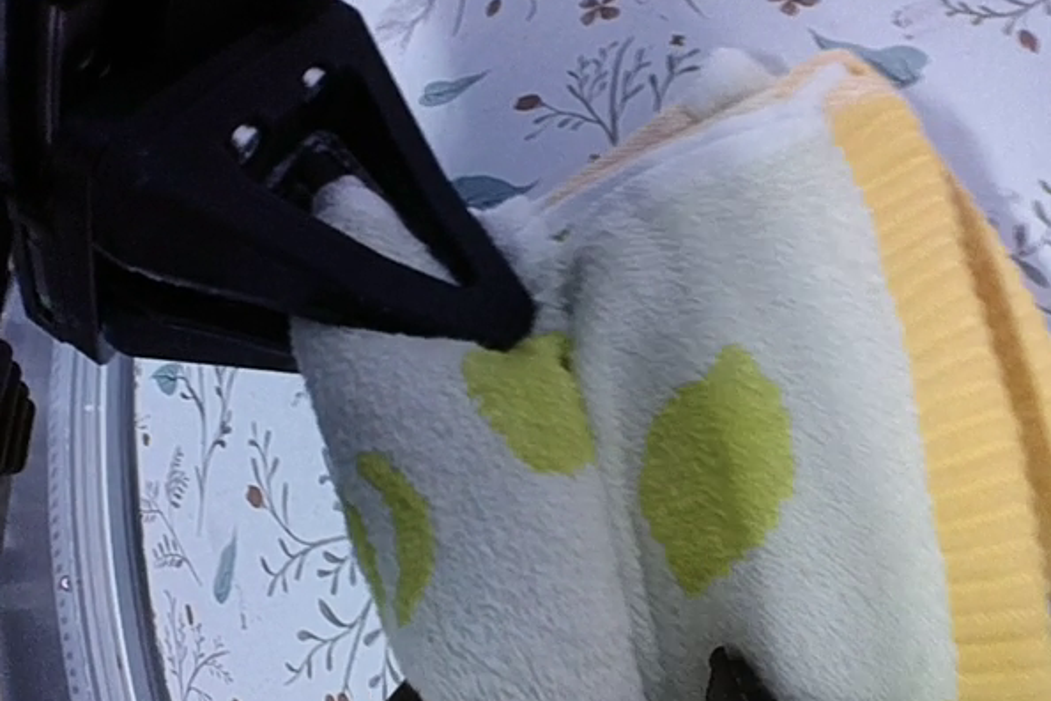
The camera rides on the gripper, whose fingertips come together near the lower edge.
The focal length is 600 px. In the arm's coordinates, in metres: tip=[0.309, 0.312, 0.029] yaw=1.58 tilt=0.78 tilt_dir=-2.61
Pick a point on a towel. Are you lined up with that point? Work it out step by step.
Towel: pixel (784, 432)
Where the gripper would land if it went straight down: (576, 691)
Error right in the picture ~ 0.035 m
Error up in the picture ~ 0.042 m
Picture right, in the arm's axes = (cos(yaw), sin(yaw)) = (cos(1.58), sin(1.58)) = (-0.009, 1.000)
Picture up, in the arm's axes = (-sin(yaw), cos(yaw)) = (-1.000, -0.009)
Move = error right * picture right + error up * picture up = 0.035 * (-0.009, 1.000) + 0.042 * (-1.000, -0.009) = (-0.042, 0.035) m
Goal = tip + move = (0.309, 0.312) + (-0.042, 0.035) = (0.267, 0.347) m
Distance to move = sqrt((-0.042)**2 + 0.035**2) = 0.055 m
Lined up (within 0.02 m)? 0.055 >= 0.02, so no
